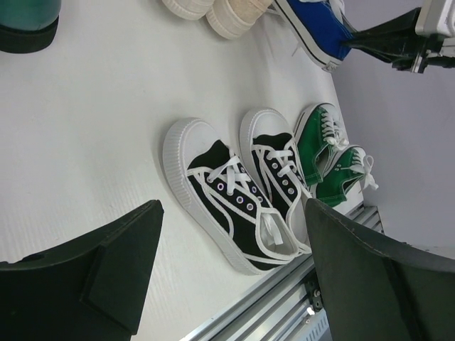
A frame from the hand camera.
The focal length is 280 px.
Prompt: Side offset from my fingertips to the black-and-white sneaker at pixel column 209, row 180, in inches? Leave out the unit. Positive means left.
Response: 1.2

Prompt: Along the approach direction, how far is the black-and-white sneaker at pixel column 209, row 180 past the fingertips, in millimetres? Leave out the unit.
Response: 132

